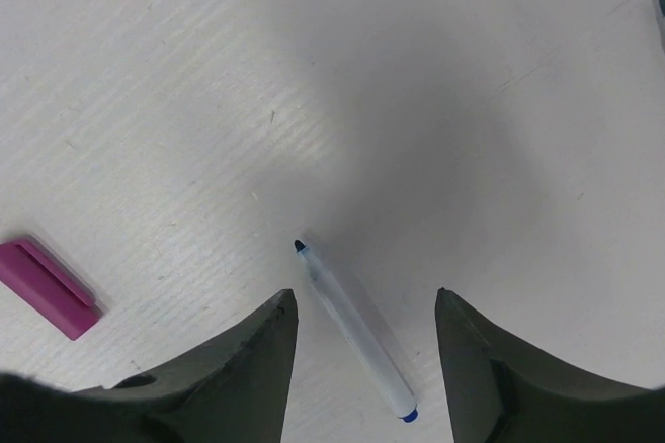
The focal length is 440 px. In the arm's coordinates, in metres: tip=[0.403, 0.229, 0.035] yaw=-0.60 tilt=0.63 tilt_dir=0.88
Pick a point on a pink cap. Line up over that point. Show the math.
Pink cap: at (20, 263)
Where the gripper would land: (364, 283)
Offset right in the image ≈ -0.117 m
Offset up in the image ≈ 0.012 m
Image right, in the arm's axes = (cos(yaw), sin(yaw)) = (cos(-0.60), sin(-0.60)) = (0.825, -0.565)
Image up, in the arm's axes = (-sin(yaw), cos(yaw)) = (0.565, 0.825)
Move = offset right * image right + offset up * image up = -0.117 * (0.825, -0.565) + 0.012 * (0.565, 0.825) = (-0.090, 0.076) m
New position = tip + move = (0.403, 0.229) + (-0.090, 0.076) = (0.313, 0.305) m
Length of the move = sqrt((-0.090)^2 + 0.076^2) = 0.118 m
Lined up already (within 0.02 m)? 0.118 >= 0.02, so no
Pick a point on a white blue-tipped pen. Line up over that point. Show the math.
White blue-tipped pen: at (336, 300)
Where the gripper would land: (364, 283)
Offset right in the image ≈ -0.010 m
Offset up in the image ≈ -0.007 m
Image right, in the arm's axes = (cos(yaw), sin(yaw)) = (cos(-0.60), sin(-0.60)) = (0.825, -0.565)
Image up, in the arm's axes = (-sin(yaw), cos(yaw)) = (0.565, 0.825)
Move = offset right * image right + offset up * image up = -0.010 * (0.825, -0.565) + (-0.007) * (0.565, 0.825) = (-0.012, 0.000) m
New position = tip + move = (0.403, 0.229) + (-0.012, 0.000) = (0.391, 0.229) m
Length of the move = sqrt((-0.012)^2 + 0.000^2) = 0.012 m
Lined up already (within 0.02 m)? 0.012 < 0.02, so yes
